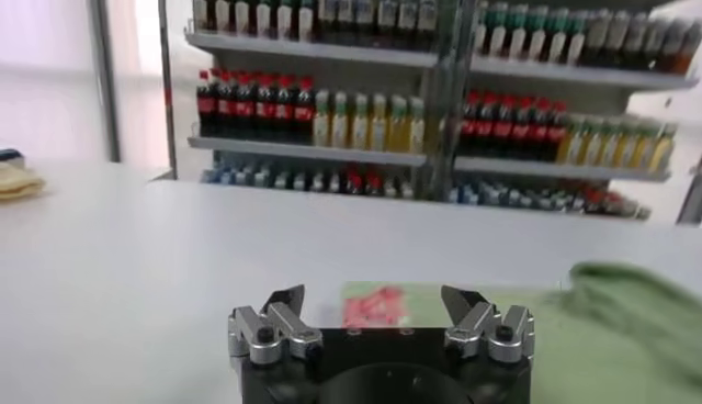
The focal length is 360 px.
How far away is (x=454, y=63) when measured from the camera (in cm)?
119.9

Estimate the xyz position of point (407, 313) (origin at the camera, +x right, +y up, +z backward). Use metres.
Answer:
(0.047, -0.088, -0.302)

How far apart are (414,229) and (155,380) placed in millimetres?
337

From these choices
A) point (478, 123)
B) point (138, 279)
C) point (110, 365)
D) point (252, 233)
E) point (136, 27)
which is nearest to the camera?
point (110, 365)

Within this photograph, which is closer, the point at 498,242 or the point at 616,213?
the point at 498,242

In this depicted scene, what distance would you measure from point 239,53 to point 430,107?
84.9 cm

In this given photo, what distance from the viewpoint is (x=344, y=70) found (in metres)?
1.568

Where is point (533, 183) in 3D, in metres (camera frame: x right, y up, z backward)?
(0.826, 0.108, -1.632)

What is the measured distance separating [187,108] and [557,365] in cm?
177.2

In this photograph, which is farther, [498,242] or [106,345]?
[498,242]

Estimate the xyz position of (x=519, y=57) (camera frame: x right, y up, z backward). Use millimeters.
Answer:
(619, 552, -1323)

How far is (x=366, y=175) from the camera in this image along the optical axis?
147.6 centimetres

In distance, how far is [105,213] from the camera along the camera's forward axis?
43.1 cm

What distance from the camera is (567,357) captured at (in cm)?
26.2

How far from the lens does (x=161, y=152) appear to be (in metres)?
2.048

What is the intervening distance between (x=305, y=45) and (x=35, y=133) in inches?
66.70

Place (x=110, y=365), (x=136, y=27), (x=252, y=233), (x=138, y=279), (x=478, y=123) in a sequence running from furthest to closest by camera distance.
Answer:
(x=136, y=27) > (x=478, y=123) > (x=252, y=233) > (x=138, y=279) > (x=110, y=365)

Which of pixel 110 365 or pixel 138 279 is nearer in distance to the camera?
pixel 110 365

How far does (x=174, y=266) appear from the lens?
339 millimetres

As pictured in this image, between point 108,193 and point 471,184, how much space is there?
1381 mm

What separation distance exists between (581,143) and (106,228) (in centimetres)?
153.8

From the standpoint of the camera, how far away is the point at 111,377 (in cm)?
21.6

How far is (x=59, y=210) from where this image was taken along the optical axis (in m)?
0.426
